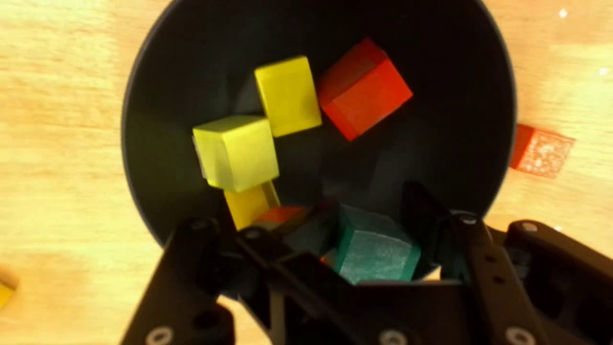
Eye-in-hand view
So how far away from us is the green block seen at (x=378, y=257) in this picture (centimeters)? 15.0cm.
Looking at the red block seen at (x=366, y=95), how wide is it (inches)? 1.7in.
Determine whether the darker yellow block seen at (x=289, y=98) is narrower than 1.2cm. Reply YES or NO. NO.
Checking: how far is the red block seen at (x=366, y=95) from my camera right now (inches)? 7.2in.
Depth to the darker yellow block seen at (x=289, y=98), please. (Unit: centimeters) 18.9cm.
